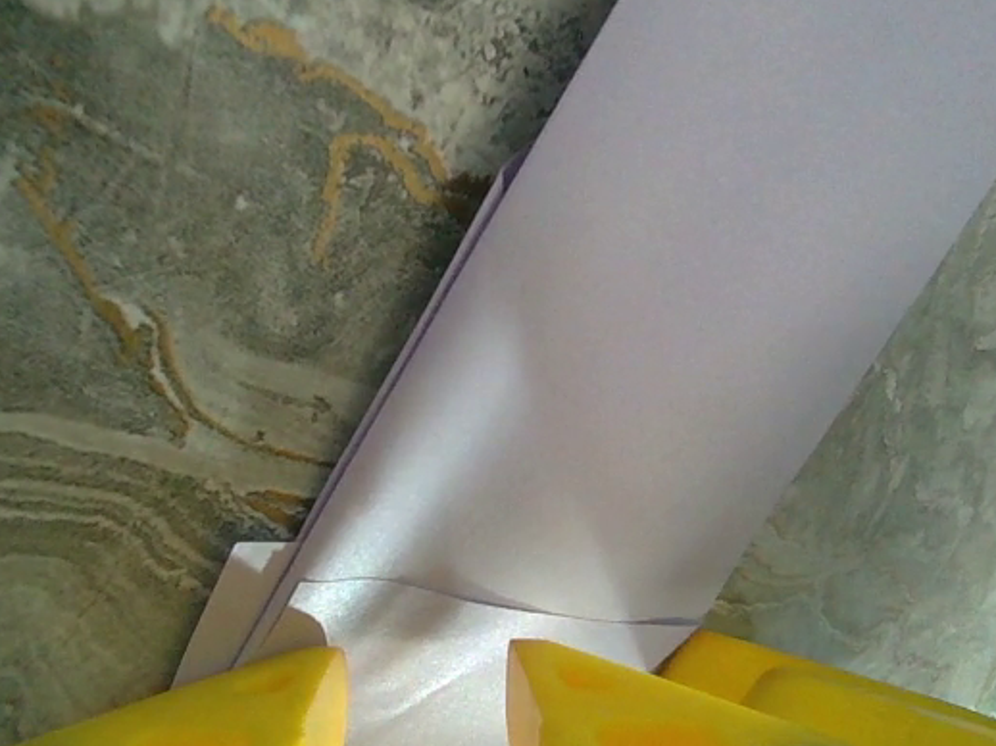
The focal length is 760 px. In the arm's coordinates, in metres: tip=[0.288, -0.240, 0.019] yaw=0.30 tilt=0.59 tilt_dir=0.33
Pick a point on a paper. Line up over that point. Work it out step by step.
Paper: pixel (706, 323)
Spot straight below the gripper: (399, 662)
Error right in the picture ≈ 0.048 m
Error up in the picture ≈ 0.037 m
Picture right, in the arm's axes = (cos(yaw), sin(yaw)) = (cos(0.30), sin(0.30)) = (0.955, 0.296)
Picture up, in the arm's axes = (-sin(yaw), cos(yaw)) = (-0.296, 0.955)
Move = error right * picture right + error up * picture up = 0.048 * (0.955, 0.296) + 0.037 * (-0.296, 0.955) = (0.035, 0.050) m
Goal = tip + move = (0.288, -0.240) + (0.035, 0.050) = (0.323, -0.190) m
Distance to move = sqrt(0.035^2 + 0.050^2) = 0.061 m
Already lined up (within 0.02 m)? 0.061 >= 0.02, so no
